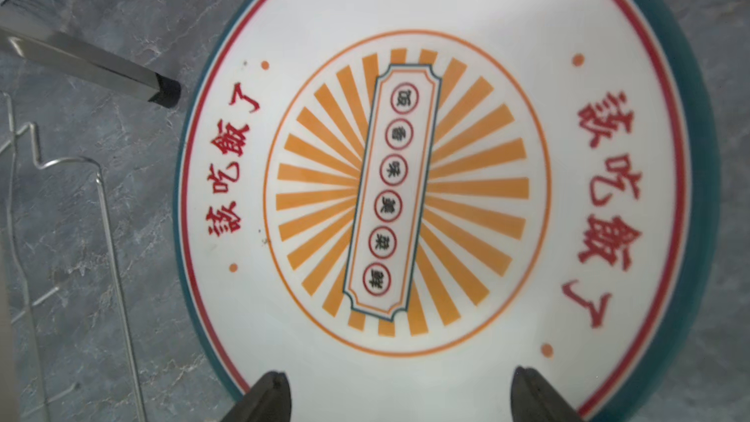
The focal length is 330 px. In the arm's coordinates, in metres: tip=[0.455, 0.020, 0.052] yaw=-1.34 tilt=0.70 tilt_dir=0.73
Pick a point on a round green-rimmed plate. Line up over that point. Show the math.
Round green-rimmed plate: pixel (447, 194)
Where the gripper would land: (427, 351)
Gap right in the image ~ 0.009 m
Gap up in the image ~ 0.054 m
Image right, in the arm's axes = (cos(yaw), sin(yaw)) = (cos(-1.34), sin(-1.34)) = (0.229, -0.973)
Image up, in the arm's axes = (-sin(yaw), cos(yaw)) = (0.973, 0.229)
Move = gap right * image right + gap up * image up = 0.009 * (0.229, -0.973) + 0.054 * (0.973, 0.229) = (0.055, 0.004) m
Target = tip + move = (0.455, 0.020) + (0.055, 0.004) = (0.510, 0.024) m
Length of the move = sqrt(0.055**2 + 0.004**2) = 0.055 m
Lined up before the move (within 0.02 m)? 0.055 >= 0.02, so no
